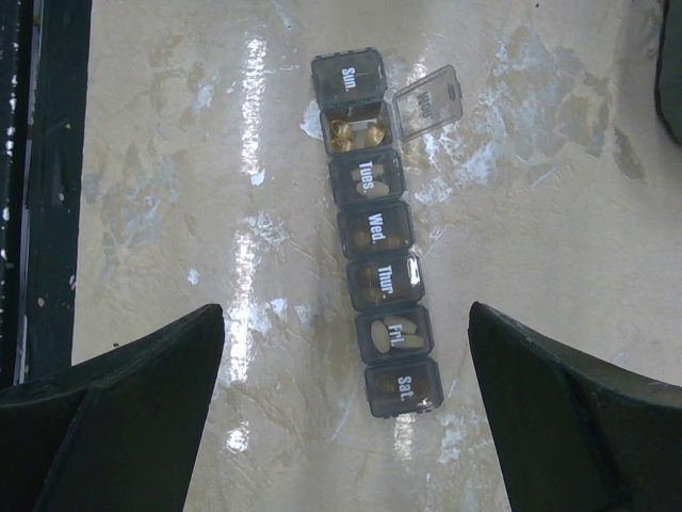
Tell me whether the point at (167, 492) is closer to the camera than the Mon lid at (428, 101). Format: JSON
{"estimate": true}
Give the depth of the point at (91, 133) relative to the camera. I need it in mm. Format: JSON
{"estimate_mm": 251}
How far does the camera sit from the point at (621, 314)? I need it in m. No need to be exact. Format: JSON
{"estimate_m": 0.24}
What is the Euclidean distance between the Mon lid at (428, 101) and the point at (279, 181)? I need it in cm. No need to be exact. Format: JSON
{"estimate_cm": 10}
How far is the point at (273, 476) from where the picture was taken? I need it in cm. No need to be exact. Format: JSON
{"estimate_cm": 24}
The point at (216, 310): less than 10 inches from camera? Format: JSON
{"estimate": true}
